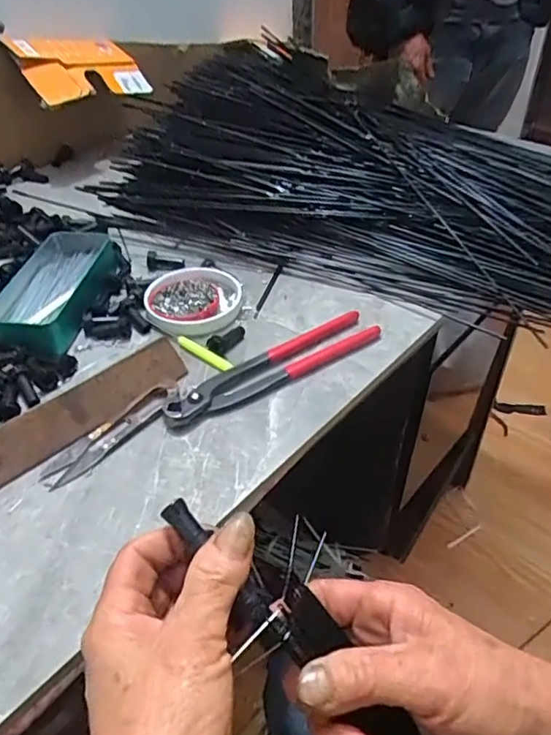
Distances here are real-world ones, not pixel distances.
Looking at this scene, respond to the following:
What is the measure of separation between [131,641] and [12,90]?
79.7 centimetres

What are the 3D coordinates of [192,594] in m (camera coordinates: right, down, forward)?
(-0.034, 0.094, 0.239)

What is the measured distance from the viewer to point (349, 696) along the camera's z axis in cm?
24.4

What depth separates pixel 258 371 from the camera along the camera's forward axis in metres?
0.468

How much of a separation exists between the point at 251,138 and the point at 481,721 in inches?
25.47

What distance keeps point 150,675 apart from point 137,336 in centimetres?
35.2

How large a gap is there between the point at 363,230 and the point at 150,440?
1.097 feet

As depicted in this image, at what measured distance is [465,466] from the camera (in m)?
1.283

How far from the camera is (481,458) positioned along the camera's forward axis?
1.373m

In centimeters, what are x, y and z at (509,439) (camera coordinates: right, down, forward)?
(59.2, 18.3, 145.0)

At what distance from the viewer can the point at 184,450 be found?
41.8cm

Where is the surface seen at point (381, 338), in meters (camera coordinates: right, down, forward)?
(0.094, -0.025, 0.508)

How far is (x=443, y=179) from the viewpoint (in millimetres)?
630

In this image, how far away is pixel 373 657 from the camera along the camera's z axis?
250 mm

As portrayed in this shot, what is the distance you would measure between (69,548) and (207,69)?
69.1cm

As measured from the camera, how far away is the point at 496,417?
1514 mm

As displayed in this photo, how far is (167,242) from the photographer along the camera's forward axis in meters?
0.652

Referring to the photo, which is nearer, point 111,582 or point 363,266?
point 111,582

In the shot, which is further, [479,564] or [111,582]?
[479,564]

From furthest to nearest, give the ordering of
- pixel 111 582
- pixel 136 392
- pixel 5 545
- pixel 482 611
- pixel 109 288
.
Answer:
pixel 482 611
pixel 109 288
pixel 136 392
pixel 5 545
pixel 111 582

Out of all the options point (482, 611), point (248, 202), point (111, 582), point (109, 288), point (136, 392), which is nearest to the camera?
point (111, 582)

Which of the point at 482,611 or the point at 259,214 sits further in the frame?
the point at 482,611

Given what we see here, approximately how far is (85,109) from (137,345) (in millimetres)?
475
